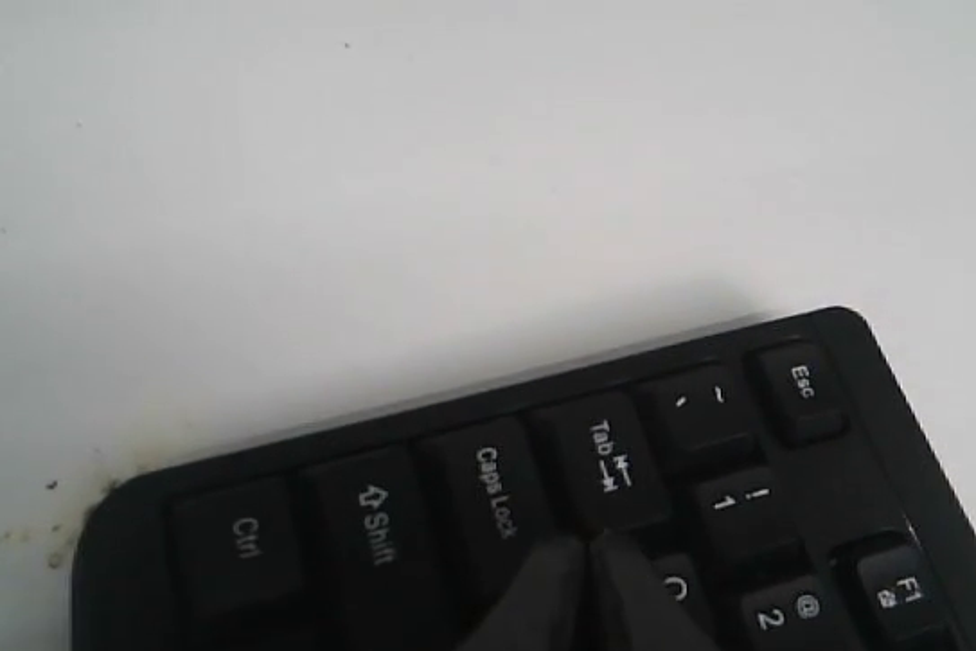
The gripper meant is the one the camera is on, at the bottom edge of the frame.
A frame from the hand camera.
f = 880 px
For the fingers to line up with the Tab key at (606,457), the hand should shift 0.4 cm right.
The approach-axis offset between the TCP and the Tab key at (606,457) is 3.1 cm.
For the jaws to point directly at the Tab key at (606,457), the camera frame direction is up.
